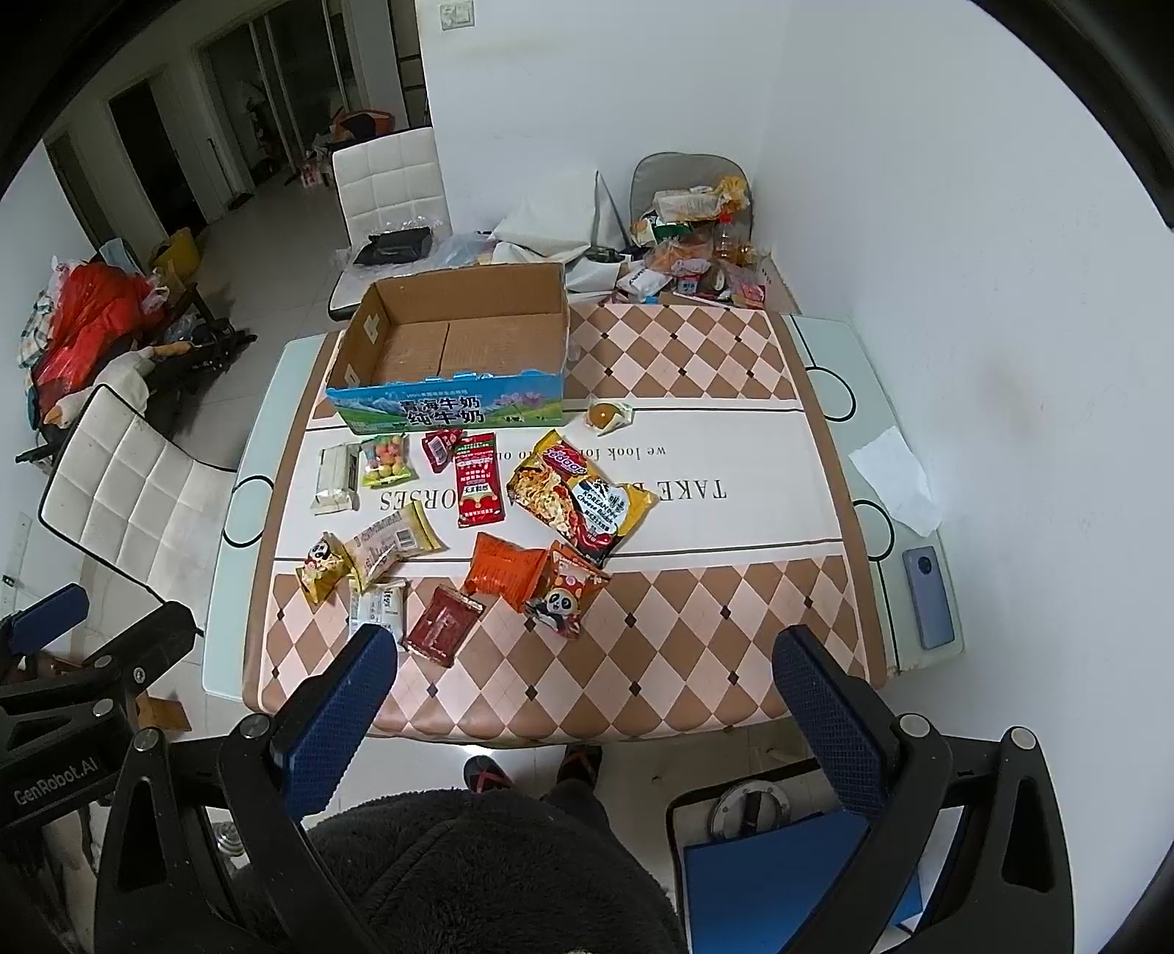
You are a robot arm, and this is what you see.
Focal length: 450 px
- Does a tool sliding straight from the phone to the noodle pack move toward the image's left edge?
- Yes
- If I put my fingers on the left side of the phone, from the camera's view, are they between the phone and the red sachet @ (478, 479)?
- Yes
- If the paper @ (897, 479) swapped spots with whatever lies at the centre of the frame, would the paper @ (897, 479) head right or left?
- Left
